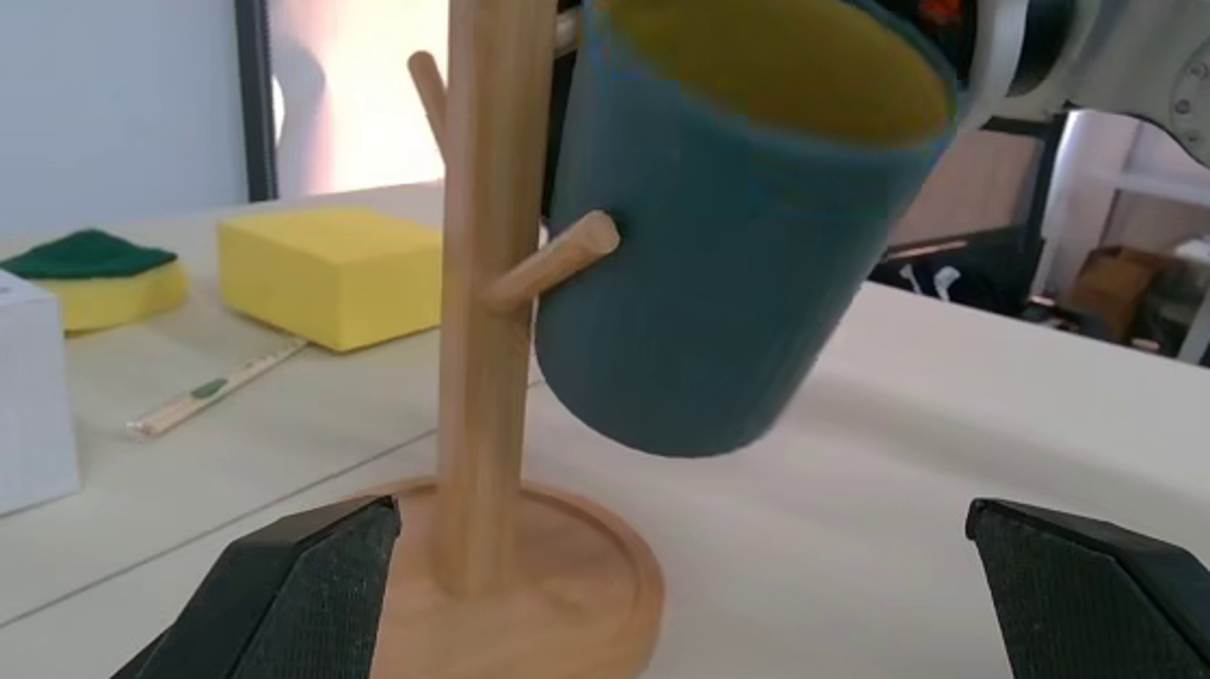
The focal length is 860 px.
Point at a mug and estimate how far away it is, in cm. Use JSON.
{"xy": [747, 223], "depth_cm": 17.5}
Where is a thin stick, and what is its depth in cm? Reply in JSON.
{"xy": [594, 234], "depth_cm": 18.7}
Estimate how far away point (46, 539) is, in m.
0.295
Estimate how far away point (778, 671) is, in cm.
27.6
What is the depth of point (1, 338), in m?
0.291
